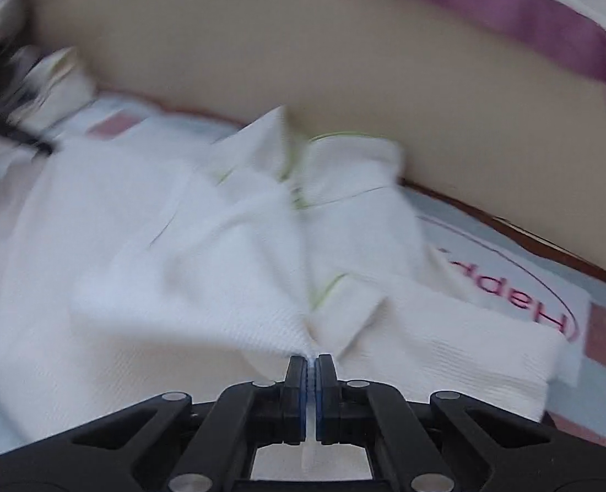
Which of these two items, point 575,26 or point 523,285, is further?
point 523,285

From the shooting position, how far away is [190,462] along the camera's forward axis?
5.9 centimetres

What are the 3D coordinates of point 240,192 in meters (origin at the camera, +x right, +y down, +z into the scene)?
(-0.057, -0.049, 0.367)

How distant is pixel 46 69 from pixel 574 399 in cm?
77.0

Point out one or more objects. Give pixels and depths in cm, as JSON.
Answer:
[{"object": "purple-trimmed quilt", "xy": [510, 2], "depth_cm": 23.6}]

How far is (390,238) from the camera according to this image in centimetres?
34.1

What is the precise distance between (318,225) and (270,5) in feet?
0.785

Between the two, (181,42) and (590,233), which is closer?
(590,233)

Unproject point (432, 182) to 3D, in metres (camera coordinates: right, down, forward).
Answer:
(0.130, -0.064, 0.395)

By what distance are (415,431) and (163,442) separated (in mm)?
49

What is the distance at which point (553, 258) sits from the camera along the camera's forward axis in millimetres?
331

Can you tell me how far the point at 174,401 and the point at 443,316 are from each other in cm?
23.8

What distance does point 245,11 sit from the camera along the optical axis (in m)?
0.390

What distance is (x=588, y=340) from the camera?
0.264 m

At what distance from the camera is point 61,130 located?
0.515 meters

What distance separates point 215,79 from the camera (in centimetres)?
47.2

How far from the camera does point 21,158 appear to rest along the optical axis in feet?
1.491
